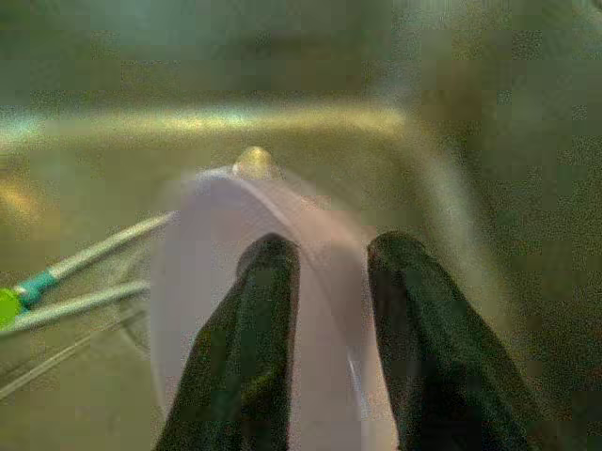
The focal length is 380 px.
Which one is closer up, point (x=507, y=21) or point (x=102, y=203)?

point (x=507, y=21)

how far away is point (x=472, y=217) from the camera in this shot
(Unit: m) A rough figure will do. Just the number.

0.24

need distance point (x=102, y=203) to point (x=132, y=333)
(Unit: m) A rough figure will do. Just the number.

0.10

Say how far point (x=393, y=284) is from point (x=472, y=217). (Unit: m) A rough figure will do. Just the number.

0.19

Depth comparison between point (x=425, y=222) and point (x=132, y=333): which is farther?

point (x=425, y=222)

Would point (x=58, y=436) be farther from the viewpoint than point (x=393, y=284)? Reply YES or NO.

YES

